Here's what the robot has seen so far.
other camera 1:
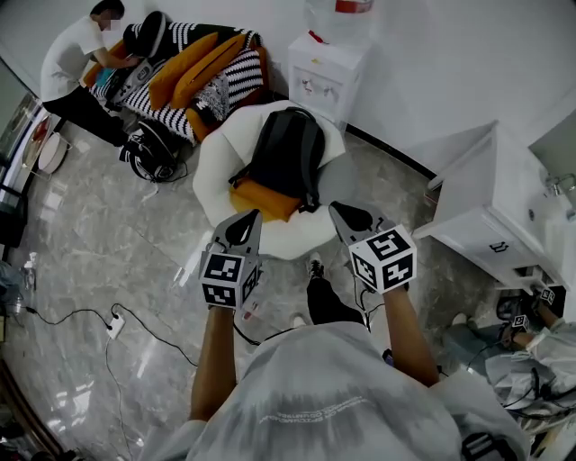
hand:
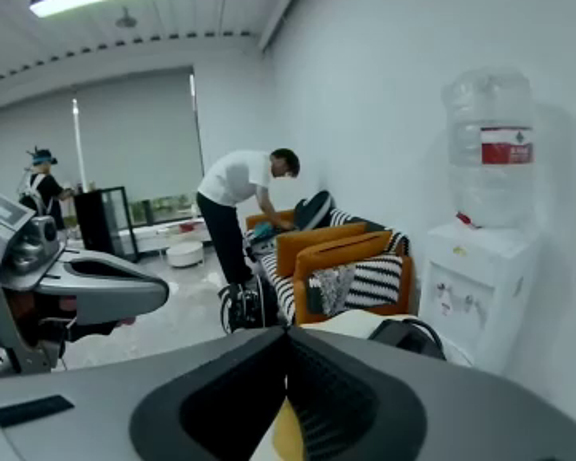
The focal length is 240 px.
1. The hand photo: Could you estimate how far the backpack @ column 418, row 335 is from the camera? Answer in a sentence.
The distance from the camera to the backpack @ column 418, row 335 is 0.64 m.
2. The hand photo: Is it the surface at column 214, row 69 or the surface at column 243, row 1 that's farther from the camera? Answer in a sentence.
From the camera's viewpoint, the farther of the surface at column 214, row 69 and the surface at column 243, row 1 is the surface at column 214, row 69.
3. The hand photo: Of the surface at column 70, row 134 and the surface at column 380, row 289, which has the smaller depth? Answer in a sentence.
Comparing the surface at column 70, row 134 and the surface at column 380, row 289, the smaller distance from the camera belongs to the surface at column 380, row 289.
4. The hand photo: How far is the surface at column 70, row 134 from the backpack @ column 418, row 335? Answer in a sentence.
The surface at column 70, row 134 and the backpack @ column 418, row 335 are 4.02 m apart.
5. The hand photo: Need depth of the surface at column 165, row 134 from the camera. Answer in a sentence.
Looking through the camera, the surface at column 165, row 134 is about 2.80 m away.
